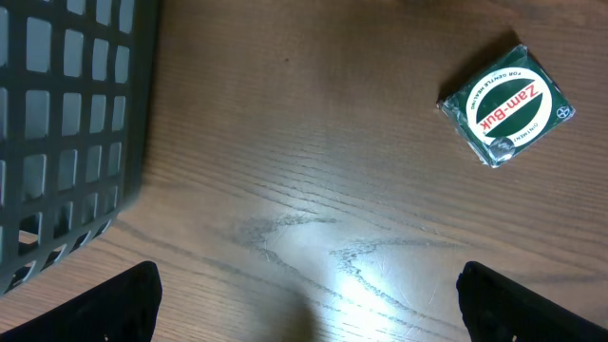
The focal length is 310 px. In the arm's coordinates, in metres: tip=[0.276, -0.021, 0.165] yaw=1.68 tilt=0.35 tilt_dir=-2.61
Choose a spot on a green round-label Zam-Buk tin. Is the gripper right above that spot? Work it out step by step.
Green round-label Zam-Buk tin: pixel (509, 105)
Where the gripper would land: (335, 182)
Error right in the picture: about 0.122 m
Error up in the picture: about 0.064 m
Picture right, in the arm's axes = (cos(yaw), sin(yaw)) = (cos(1.68), sin(1.68)) = (-0.109, 0.994)
Picture up, in the arm's axes = (-sin(yaw), cos(yaw)) = (-0.994, -0.109)
Move = error right * picture right + error up * picture up = 0.122 * (-0.109, 0.994) + 0.064 * (-0.994, -0.109) = (-0.077, 0.114) m
Goal = tip + move = (0.276, -0.021) + (-0.077, 0.114) = (0.199, 0.093) m
Distance to move = sqrt((-0.077)^2 + 0.114^2) = 0.138 m
Lined up (within 0.02 m)? 0.138 >= 0.02, so no
